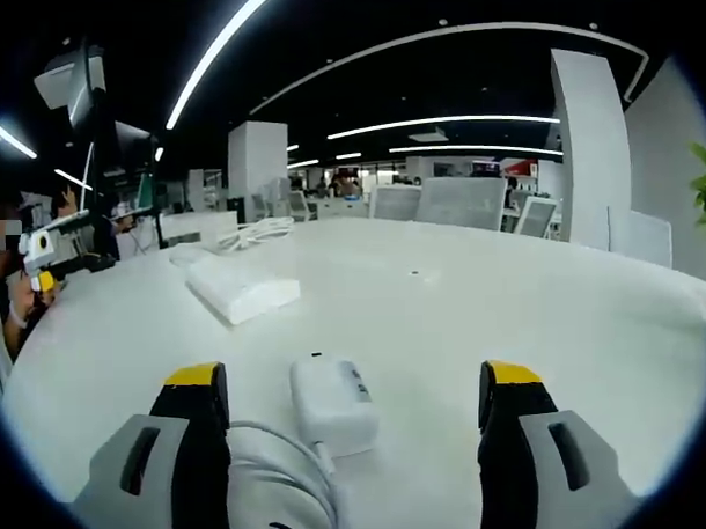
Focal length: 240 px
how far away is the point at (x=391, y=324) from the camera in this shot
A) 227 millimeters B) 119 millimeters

A) 227 millimeters

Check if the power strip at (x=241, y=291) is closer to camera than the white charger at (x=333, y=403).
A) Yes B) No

B) No

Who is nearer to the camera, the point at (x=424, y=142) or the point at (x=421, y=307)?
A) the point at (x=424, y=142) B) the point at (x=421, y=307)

B) the point at (x=421, y=307)

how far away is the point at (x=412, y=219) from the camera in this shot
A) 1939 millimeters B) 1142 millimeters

A) 1939 millimeters

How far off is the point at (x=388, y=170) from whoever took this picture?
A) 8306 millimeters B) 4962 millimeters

B) 4962 millimeters

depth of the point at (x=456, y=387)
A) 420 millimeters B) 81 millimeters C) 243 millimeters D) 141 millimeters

D) 141 millimeters

